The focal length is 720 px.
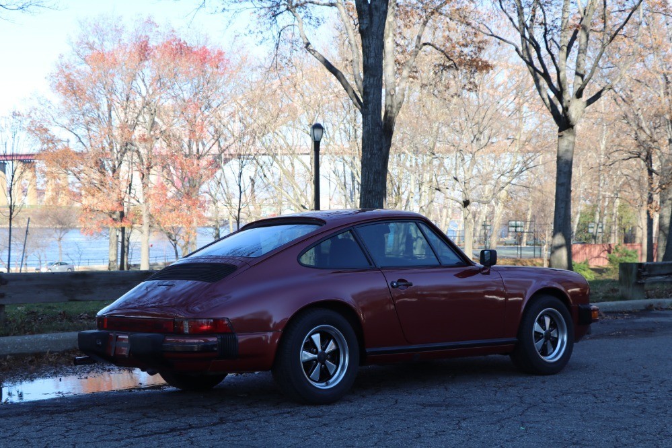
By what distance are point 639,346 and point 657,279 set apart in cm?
603

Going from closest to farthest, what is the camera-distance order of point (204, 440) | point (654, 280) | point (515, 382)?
point (204, 440) → point (515, 382) → point (654, 280)

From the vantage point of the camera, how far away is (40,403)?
561 cm

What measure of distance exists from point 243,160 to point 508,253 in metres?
28.3

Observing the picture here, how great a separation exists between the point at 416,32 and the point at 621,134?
19.3 meters

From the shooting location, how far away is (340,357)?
5465 millimetres

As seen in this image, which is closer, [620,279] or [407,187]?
[620,279]

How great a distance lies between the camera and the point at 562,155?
16.6 meters

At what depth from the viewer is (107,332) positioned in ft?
17.4

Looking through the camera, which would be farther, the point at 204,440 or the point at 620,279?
the point at 620,279

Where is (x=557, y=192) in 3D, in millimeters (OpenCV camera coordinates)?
(5154, -726, 16719)

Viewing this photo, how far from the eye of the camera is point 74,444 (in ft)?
14.2

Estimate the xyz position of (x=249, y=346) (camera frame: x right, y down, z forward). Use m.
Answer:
(-0.60, 0.85, 5.00)

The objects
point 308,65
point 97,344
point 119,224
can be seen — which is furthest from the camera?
point 119,224

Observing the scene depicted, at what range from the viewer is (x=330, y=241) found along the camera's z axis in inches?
228

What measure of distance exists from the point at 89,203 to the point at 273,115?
404 inches

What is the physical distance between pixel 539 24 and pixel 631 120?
1657cm

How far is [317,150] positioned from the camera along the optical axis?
15516 mm

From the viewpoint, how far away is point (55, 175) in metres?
32.3

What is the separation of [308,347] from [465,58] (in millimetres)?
14884

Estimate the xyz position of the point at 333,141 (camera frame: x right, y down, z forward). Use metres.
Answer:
(-0.11, -3.45, 30.11)

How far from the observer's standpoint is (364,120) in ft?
42.8

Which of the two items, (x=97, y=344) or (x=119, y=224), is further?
(x=119, y=224)
